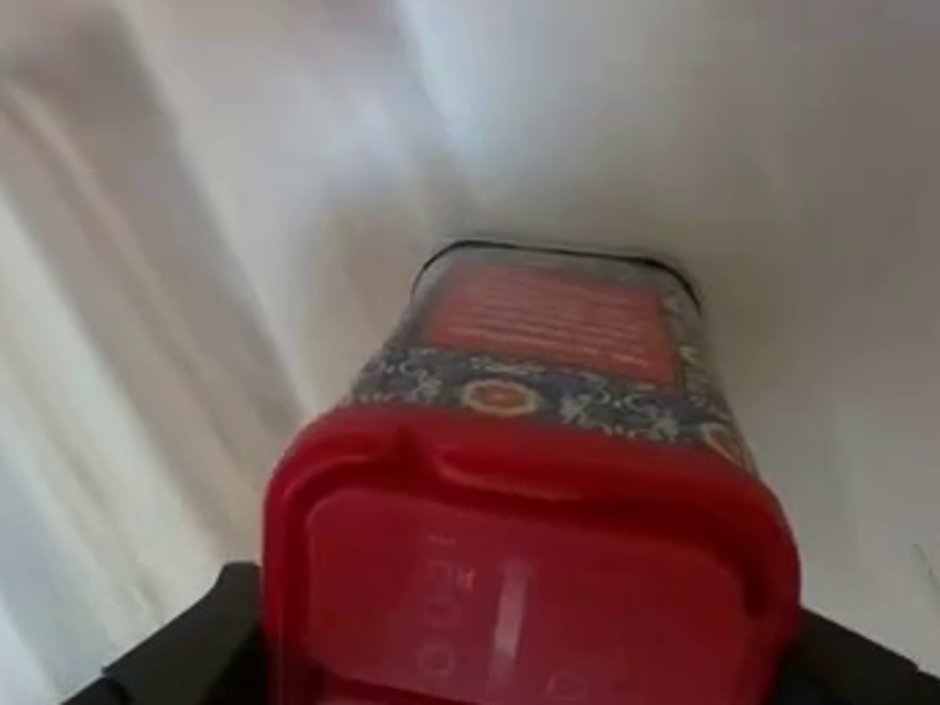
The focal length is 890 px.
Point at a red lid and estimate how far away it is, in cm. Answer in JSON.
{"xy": [332, 583], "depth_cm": 8.3}
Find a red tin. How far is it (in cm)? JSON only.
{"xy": [526, 610], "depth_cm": 8.0}
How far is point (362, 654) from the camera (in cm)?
8.5
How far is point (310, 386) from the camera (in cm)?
18.0
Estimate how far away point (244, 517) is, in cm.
19.4
